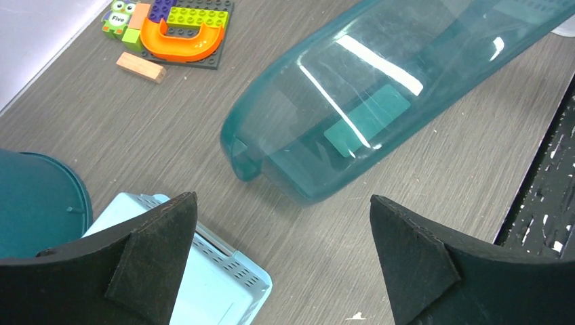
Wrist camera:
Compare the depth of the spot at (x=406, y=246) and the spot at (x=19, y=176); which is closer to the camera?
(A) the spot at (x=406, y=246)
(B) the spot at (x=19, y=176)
A
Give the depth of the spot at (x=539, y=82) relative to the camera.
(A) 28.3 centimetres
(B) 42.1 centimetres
B
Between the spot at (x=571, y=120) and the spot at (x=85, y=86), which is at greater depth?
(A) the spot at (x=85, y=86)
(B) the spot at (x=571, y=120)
A
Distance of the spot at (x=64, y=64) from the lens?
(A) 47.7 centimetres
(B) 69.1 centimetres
A
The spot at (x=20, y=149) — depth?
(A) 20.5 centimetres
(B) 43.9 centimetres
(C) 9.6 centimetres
B
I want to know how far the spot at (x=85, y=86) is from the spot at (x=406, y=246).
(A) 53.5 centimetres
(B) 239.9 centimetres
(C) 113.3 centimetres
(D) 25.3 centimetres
A
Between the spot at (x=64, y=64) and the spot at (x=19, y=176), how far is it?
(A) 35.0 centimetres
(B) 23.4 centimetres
B
